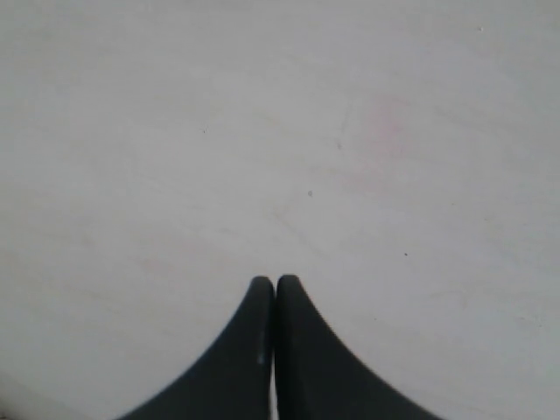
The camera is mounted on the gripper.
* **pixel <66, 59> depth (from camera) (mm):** 415
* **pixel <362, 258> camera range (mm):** 336
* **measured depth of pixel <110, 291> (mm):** 327
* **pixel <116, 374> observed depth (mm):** 305
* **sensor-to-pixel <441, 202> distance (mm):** 354
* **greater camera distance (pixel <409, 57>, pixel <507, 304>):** pixel <409, 57>
